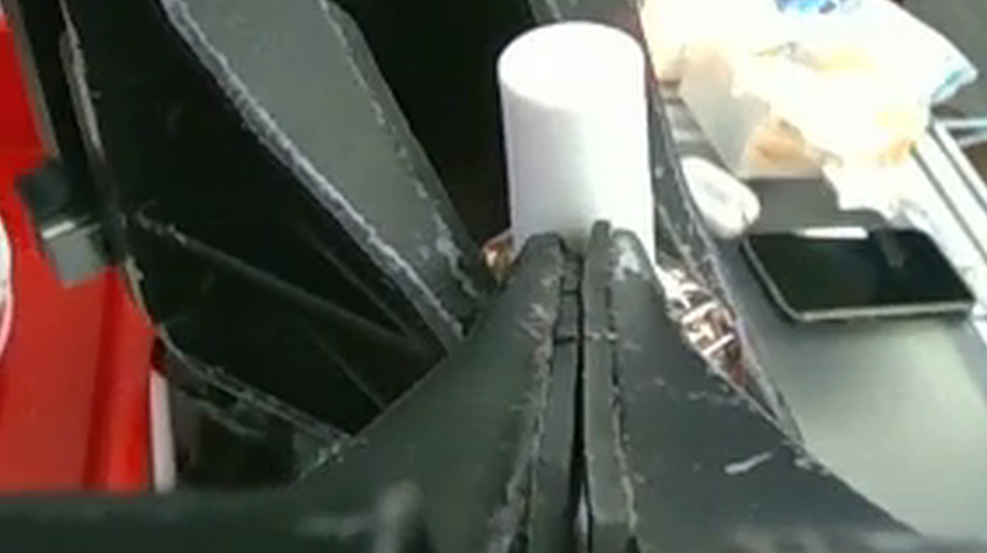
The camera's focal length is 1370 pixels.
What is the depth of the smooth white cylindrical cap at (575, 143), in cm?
14.4
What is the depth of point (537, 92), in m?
0.14
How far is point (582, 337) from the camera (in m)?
0.11
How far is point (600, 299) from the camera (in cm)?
11.9
